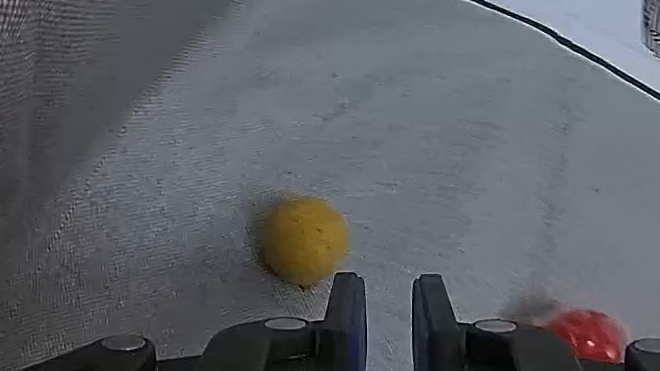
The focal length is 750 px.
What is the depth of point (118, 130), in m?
0.221
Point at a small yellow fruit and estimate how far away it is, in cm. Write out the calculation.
Location: (304, 230)
Edge pixels: (304, 197), (304, 287)
Apparent size = 287 - 197 = 90 px
Real size ≈ 2.8 cm
Distance = focal length * real size / apparent size = 750 * 2.8 / 90 = 23.3 cm
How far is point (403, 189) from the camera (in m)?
0.271
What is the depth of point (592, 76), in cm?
35.2
